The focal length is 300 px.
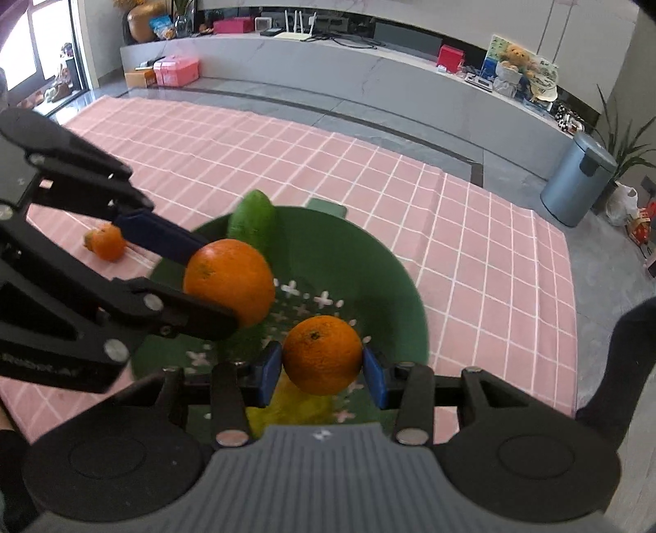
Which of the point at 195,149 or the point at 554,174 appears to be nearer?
the point at 195,149

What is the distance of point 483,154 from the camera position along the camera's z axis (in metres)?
1.289

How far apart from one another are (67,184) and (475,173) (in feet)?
4.591

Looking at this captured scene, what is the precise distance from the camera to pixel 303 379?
0.139 meters

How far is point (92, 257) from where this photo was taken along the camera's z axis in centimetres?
28.8

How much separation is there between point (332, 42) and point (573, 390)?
5.780 ft

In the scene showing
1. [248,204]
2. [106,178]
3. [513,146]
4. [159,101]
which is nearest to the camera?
[106,178]

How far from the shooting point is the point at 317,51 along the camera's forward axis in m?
1.290

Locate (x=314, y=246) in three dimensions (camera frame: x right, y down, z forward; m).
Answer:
(-0.006, -0.025, 0.253)

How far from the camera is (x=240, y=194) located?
36.0 centimetres

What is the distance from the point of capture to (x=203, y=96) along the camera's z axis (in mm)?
1471

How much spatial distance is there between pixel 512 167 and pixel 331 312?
1487 millimetres

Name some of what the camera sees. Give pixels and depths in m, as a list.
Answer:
- cloth (472,254): 0.334 m
- small orange fruit (108,243): 0.267 m

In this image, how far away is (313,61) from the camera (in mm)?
1346

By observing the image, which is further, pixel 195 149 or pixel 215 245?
pixel 195 149

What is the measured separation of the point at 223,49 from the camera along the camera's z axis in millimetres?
1448

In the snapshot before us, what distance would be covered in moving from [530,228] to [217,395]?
463 millimetres

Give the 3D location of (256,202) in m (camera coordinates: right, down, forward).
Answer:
(-0.047, -0.053, 0.209)
